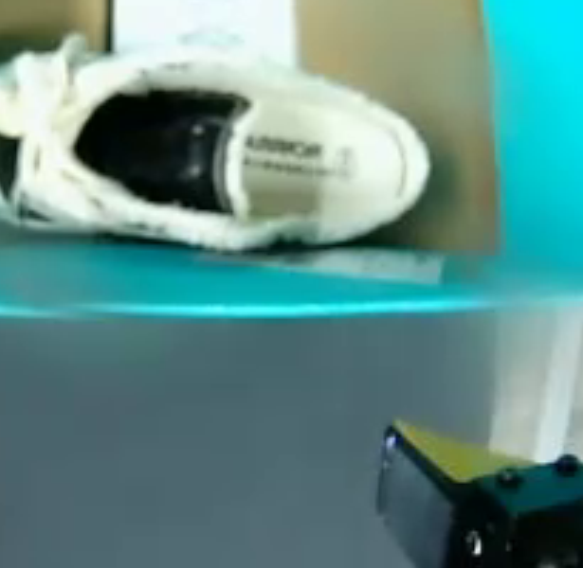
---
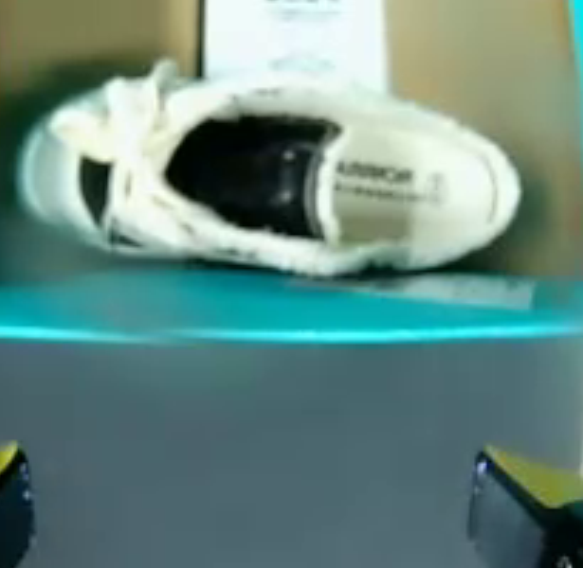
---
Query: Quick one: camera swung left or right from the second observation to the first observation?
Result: right
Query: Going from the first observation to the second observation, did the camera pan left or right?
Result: left
